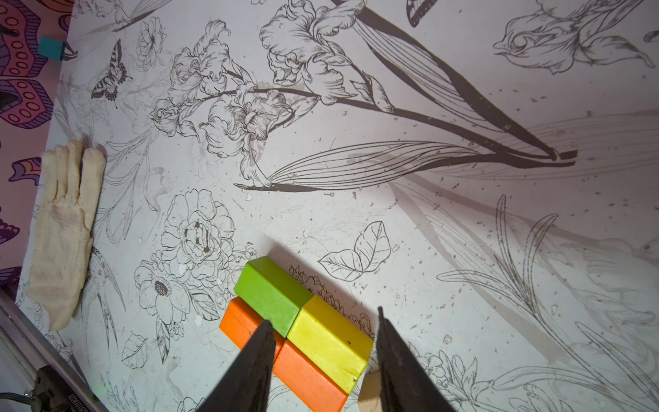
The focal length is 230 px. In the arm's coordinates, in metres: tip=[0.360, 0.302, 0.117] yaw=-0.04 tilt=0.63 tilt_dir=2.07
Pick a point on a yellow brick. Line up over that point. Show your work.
Yellow brick: at (337, 346)
Where the gripper would land: (369, 275)
Offset right in the image ~ -0.018 m
Offset up in the image ~ -0.044 m
Image right, in the arm's axes = (cos(yaw), sin(yaw)) = (cos(-0.04), sin(-0.04)) = (0.999, -0.040)
Image up, in the arm's axes = (-sin(yaw), cos(yaw)) = (0.040, 0.999)
Move = offset right * image right + offset up * image up = -0.018 * (0.999, -0.040) + (-0.044) * (0.040, 0.999) = (-0.020, -0.043) m
Target = tip + move = (0.360, 0.302) + (-0.020, -0.043) = (0.340, 0.259) m
Length of the move = sqrt((-0.020)**2 + (-0.043)**2) = 0.047 m
Already lined up (within 0.02 m)? 0.047 >= 0.02, so no
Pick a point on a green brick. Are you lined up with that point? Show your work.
Green brick: at (266, 286)
Where the gripper would land: (369, 275)
Offset right in the image ~ -0.081 m
Offset up in the image ~ -0.009 m
Image right, in the arm's axes = (cos(yaw), sin(yaw)) = (cos(-0.04), sin(-0.04)) = (0.999, -0.040)
Image up, in the arm's axes = (-sin(yaw), cos(yaw)) = (0.040, 0.999)
Move = offset right * image right + offset up * image up = -0.081 * (0.999, -0.040) + (-0.009) * (0.040, 0.999) = (-0.081, -0.006) m
Target = tip + move = (0.360, 0.302) + (-0.081, -0.006) = (0.279, 0.296) m
Length of the move = sqrt((-0.081)**2 + (-0.006)**2) = 0.081 m
Lined up (within 0.02 m)? 0.081 >= 0.02, so no
